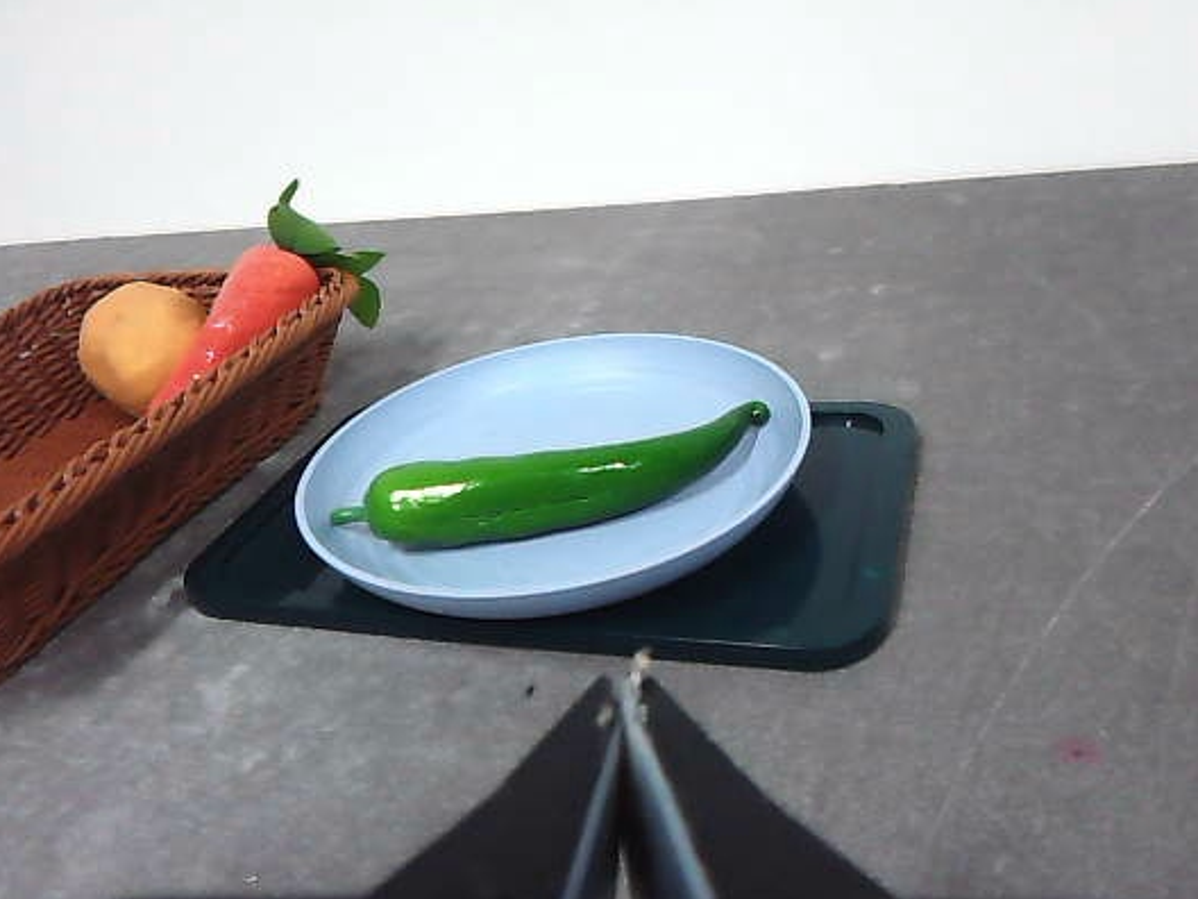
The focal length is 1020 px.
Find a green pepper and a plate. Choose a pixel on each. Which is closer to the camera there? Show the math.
Green pepper: pixel (441, 502), depth ≈ 36.9 cm
Plate: pixel (593, 389), depth ≈ 46.7 cm
Compare the depths: 36.9 < 46.7
Answer: green pepper
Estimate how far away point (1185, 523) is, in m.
0.344
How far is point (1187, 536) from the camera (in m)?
0.338
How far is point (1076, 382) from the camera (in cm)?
43.5
